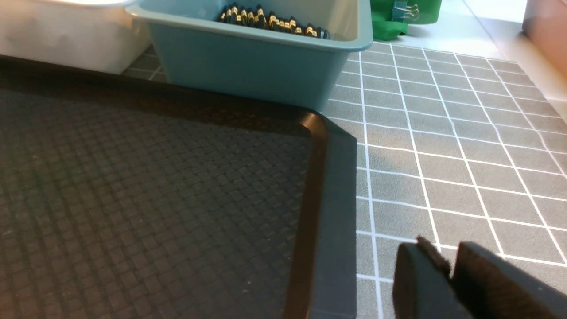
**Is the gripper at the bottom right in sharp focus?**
No, the gripper at the bottom right looks blurry.

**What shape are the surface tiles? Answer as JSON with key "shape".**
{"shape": "rectangular"}

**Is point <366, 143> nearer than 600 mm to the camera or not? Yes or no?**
yes

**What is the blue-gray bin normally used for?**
Holding or storing items

